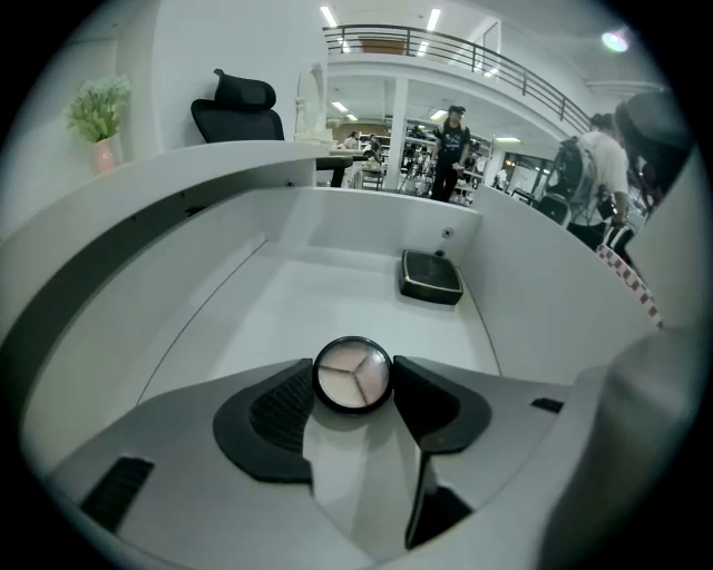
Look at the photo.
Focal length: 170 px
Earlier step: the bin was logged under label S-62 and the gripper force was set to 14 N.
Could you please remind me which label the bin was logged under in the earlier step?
Label S-62
What is the distance between the camera and the spot at pixel (x=474, y=176) in cm?
306.0 cm
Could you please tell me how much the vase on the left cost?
I'm afraid the photo can't tell me what the vase cost.
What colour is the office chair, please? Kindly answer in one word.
Black
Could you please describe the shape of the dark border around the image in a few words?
Rounded, like a fisheye view
